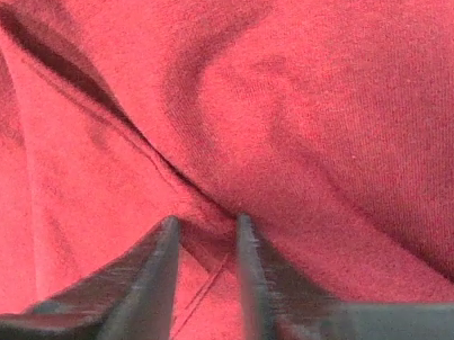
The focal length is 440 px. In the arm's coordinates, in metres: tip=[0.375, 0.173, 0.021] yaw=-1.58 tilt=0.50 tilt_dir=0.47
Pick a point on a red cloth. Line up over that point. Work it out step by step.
Red cloth: pixel (80, 73)
Going straight down, the gripper lands at: (206, 227)
Error right in the image ~ -0.039 m
Error up in the image ~ 0.051 m
Image right, in the arm's axes = (cos(yaw), sin(yaw)) = (cos(-1.58), sin(-1.58)) = (-0.009, -1.000)
Image up, in the arm's axes = (-sin(yaw), cos(yaw)) = (1.000, -0.009)
Move = error right * image right + error up * image up = -0.039 * (-0.009, -1.000) + 0.051 * (1.000, -0.009) = (0.051, 0.039) m
Target = tip + move = (0.375, 0.173) + (0.051, 0.039) = (0.426, 0.212) m
Distance to move = sqrt(0.051**2 + 0.039**2) = 0.064 m
Lined up before the move (within 0.02 m)? 0.064 >= 0.02, so no
